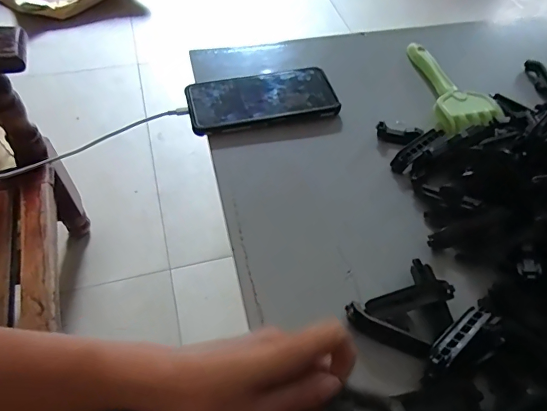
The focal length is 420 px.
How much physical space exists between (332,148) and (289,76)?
0.114m

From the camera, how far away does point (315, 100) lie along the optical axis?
48.8 centimetres

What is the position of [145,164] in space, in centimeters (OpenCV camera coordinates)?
(-35.3, -11.2, 116.7)

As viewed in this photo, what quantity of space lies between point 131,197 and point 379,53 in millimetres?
768

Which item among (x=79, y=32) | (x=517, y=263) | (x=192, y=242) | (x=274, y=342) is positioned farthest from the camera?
(x=79, y=32)

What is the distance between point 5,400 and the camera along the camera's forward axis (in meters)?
0.252

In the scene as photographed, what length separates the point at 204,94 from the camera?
0.489m

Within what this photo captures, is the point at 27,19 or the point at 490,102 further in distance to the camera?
the point at 27,19

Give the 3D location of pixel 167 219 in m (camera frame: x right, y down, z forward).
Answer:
(-0.273, 0.036, 1.090)

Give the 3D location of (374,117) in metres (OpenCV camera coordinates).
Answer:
(0.117, -0.102, 0.489)

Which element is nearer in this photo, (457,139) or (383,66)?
(457,139)

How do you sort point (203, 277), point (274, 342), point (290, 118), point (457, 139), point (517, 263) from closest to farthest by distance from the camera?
1. point (274, 342)
2. point (517, 263)
3. point (457, 139)
4. point (290, 118)
5. point (203, 277)

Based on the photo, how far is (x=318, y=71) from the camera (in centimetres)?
52.1

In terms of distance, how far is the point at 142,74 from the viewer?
1.481m

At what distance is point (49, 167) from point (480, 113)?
28.17 inches

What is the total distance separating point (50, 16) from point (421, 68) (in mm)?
1663

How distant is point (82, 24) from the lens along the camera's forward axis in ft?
5.556

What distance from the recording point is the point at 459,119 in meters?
0.467

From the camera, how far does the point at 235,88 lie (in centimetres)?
49.1

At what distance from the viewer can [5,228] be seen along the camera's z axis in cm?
69.0

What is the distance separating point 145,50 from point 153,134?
471 millimetres

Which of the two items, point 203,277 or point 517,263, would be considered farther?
point 203,277

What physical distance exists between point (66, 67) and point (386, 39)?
3.761 feet
